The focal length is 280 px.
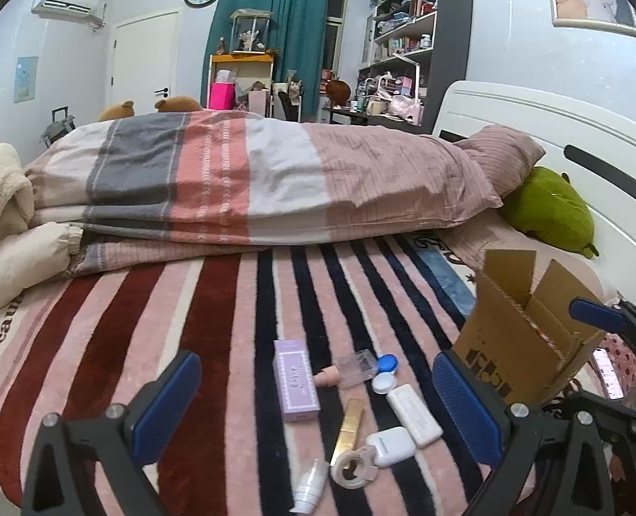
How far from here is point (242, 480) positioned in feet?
0.625

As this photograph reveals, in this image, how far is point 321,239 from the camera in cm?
55.8

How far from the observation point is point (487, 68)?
102.1cm

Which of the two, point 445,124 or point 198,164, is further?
point 445,124

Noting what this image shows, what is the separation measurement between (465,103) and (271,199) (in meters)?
1.241

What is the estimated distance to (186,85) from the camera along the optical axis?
2.233 metres

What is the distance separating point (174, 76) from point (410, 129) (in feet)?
8.144

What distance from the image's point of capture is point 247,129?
603 millimetres

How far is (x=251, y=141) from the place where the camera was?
57.3cm

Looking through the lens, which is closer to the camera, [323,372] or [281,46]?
[323,372]

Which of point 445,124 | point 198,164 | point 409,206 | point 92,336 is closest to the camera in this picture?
point 92,336

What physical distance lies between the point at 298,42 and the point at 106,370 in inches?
117.12

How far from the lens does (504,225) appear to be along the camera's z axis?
664mm

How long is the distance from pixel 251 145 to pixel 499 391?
63.2cm

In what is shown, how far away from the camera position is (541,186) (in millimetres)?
573

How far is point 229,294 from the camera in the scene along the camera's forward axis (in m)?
0.434

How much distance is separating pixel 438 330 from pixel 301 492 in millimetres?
329

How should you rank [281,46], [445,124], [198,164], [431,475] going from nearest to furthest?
[431,475] < [198,164] < [445,124] < [281,46]

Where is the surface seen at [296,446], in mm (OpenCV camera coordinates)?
(-23, 194, 235)

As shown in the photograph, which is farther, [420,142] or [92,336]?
[420,142]

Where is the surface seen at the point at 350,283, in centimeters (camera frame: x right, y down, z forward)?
(6.1, 4.6, 50.4)

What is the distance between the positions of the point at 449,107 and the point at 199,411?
1642 mm

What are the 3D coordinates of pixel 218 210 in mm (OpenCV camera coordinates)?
(-187, -92, 491)
